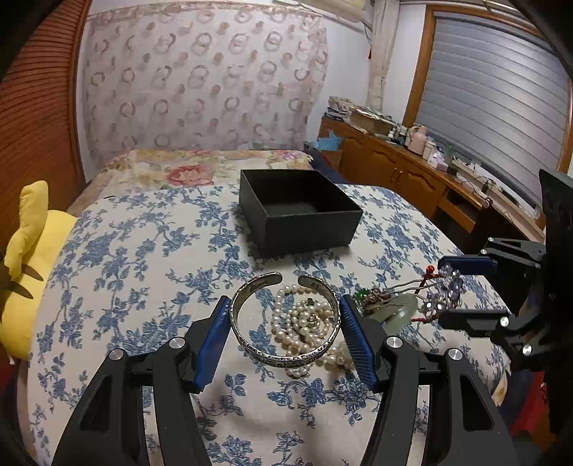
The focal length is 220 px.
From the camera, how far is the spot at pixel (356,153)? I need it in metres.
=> 1.74 m
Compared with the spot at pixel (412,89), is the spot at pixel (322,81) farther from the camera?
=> Yep
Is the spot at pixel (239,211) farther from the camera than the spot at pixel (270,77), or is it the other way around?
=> The spot at pixel (270,77)
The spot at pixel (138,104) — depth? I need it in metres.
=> 1.29 m
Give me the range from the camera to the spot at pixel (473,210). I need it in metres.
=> 1.02 m
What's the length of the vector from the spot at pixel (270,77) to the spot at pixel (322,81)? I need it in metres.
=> 0.54 m
